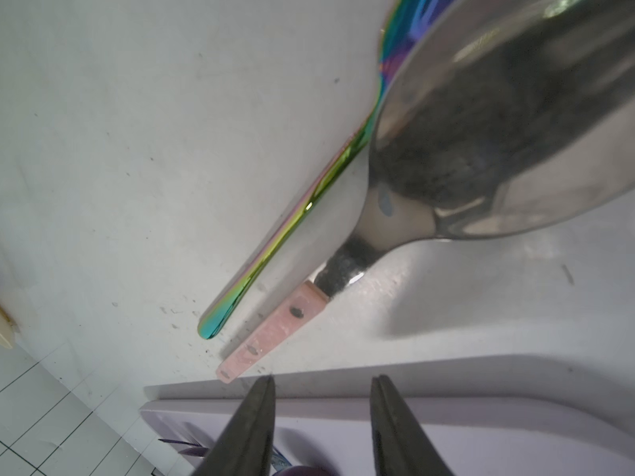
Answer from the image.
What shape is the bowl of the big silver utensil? It is a rounded oval.
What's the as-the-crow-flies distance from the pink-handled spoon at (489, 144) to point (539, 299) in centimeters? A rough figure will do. 5
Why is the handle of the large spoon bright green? It isn't green; it's pink.
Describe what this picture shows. A large metal spoon with a pink handle lies beside a shiny rainbow-coloured utensil on a pale surface, with a light purple tray and dark gripper fingers at the bottom edge.
